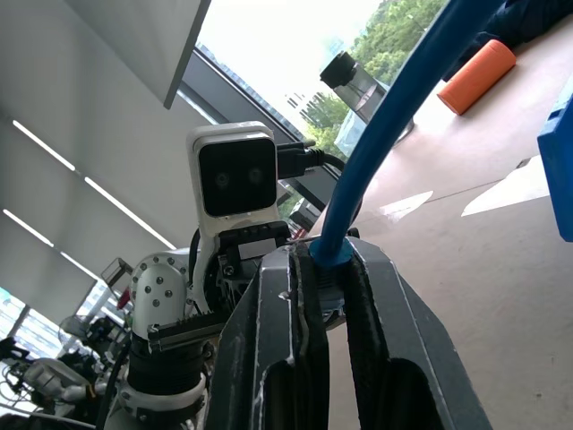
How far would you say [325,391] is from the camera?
63mm

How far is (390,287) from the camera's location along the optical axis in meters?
0.072

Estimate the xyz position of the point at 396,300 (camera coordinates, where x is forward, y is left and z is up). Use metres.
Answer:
(0.068, -0.022, -0.017)

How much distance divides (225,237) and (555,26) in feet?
1.750

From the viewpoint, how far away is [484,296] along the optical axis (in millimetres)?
253

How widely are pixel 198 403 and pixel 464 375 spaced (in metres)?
0.292

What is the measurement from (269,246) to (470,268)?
0.187 m

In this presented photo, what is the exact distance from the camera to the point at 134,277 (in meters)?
0.277

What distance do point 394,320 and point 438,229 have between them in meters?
0.324

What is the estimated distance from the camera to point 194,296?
224 millimetres

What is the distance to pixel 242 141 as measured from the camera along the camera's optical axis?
0.615ft

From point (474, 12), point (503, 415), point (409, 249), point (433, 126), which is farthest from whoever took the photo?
point (433, 126)

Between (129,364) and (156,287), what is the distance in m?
0.075

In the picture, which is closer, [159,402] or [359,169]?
[359,169]

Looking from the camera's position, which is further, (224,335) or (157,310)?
(157,310)

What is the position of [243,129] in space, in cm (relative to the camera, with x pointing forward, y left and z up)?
(19.7, 2.1, 4.8)

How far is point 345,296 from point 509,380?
181mm

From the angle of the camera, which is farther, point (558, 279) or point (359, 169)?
point (558, 279)

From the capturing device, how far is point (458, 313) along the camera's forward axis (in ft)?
0.862

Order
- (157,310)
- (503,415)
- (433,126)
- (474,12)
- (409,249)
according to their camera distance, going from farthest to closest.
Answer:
(433,126) > (409,249) > (157,310) > (503,415) > (474,12)

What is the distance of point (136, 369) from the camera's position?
0.280 metres

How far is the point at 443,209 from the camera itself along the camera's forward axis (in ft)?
1.231

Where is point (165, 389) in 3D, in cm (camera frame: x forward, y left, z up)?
(28.2, 9.3, -14.0)
